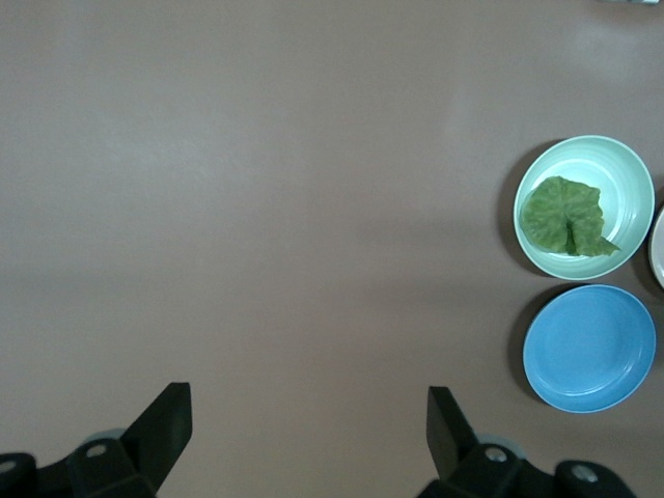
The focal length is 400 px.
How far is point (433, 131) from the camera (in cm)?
55.2
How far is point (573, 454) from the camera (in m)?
0.64
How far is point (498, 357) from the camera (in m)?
0.61
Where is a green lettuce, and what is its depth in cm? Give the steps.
Pixel: (561, 215)
Edges: (522, 209), (603, 221)
Apparent size = √((603 − 522)² + (221 − 209)²) = 82 px
True size ≈ 11.9 cm
Depth = focal length × true size ÷ apparent size = 400 × 11.9 ÷ 82 = 58.0 cm
